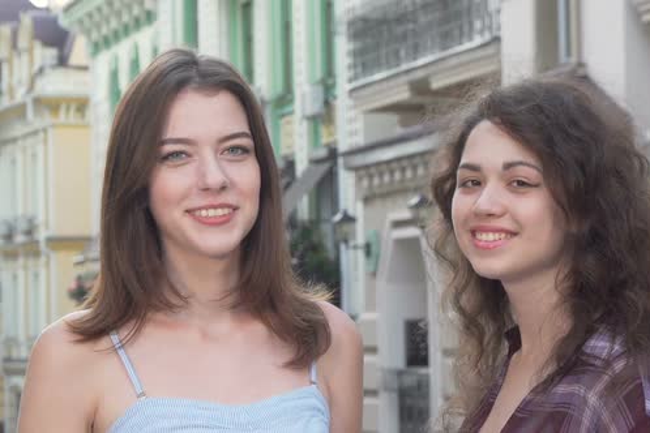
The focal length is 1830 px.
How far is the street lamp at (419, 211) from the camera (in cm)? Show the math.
Endpoints: (422, 193), (422, 229)
Physical size ~ 32.3 cm
Size in pixels = 229 - 193 = 36 px
Depth = focal length * physical size / size in pixels = 1830 * 32.3 / 36 = 1641.9 cm
